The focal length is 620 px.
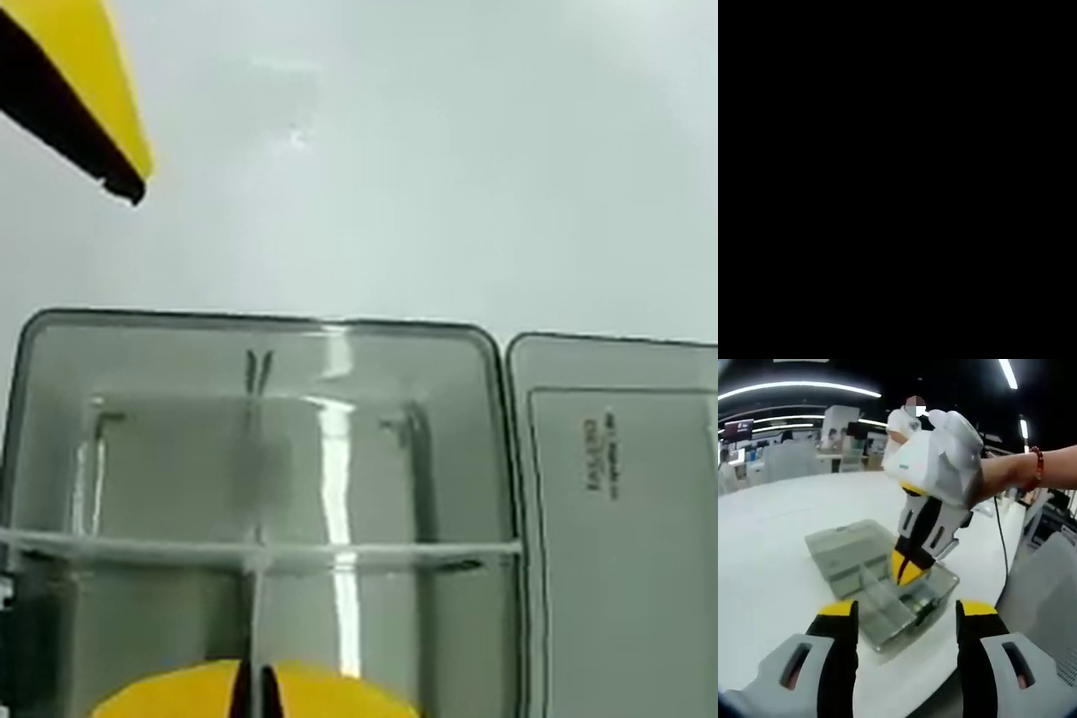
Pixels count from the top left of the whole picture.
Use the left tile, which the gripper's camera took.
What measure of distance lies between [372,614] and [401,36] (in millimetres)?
251

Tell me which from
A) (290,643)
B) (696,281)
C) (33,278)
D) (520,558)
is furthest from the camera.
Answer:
(696,281)

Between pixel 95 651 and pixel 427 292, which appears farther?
pixel 427 292

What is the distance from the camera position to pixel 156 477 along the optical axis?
0.166 m

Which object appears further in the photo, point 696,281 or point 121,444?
point 696,281

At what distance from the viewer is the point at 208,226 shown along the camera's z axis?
205mm

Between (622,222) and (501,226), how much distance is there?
6.5 cm

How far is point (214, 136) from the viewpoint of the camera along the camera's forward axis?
22.2cm

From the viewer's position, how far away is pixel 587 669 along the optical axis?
0.134 m

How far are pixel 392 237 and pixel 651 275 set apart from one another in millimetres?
116

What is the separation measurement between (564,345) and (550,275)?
71 mm

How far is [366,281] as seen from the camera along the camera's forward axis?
20.8 centimetres

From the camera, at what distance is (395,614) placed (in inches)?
6.53

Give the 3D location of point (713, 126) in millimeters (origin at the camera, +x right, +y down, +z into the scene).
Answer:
(218, -136, 305)

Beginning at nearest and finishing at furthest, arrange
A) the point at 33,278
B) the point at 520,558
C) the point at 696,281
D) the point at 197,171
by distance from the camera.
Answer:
the point at 520,558 → the point at 33,278 → the point at 197,171 → the point at 696,281

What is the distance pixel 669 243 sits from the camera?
0.252 m

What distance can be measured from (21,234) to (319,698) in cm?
18.0

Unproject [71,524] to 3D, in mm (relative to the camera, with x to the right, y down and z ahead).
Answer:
(-79, 46, 154)

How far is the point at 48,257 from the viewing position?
18.7 cm

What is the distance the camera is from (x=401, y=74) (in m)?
0.257

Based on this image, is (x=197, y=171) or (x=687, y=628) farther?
(x=197, y=171)

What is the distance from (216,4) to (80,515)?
240mm

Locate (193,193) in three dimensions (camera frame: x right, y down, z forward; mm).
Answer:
(-57, -60, 209)
